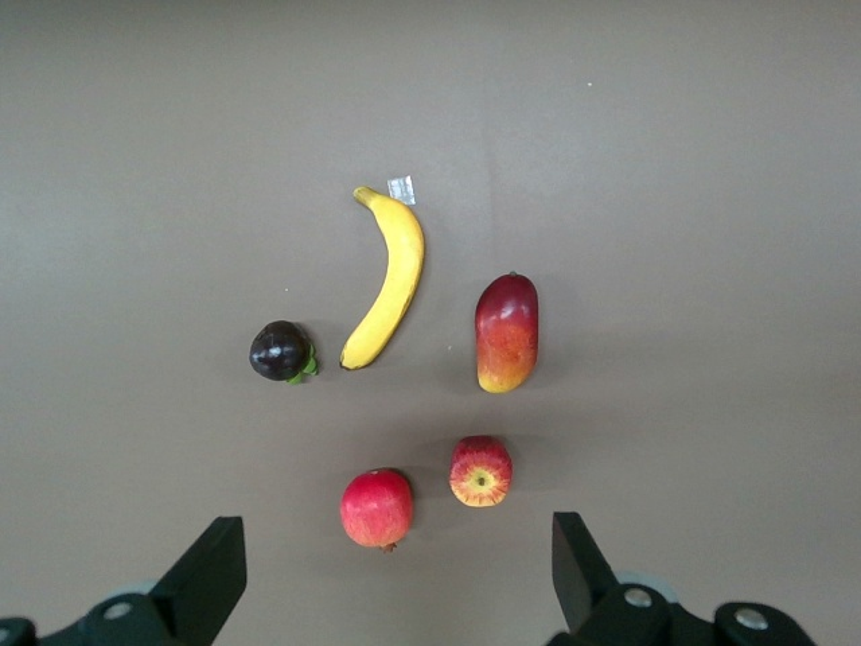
**Question:** In a sideways sweep starting at the far right edge of the camera view, does the gripper line up with the apple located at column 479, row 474 after or before its current spot?
**Answer:** Before

**Question:** Turn the image upside down: which of the apple or the banana would now appear lower?
**Answer:** The banana

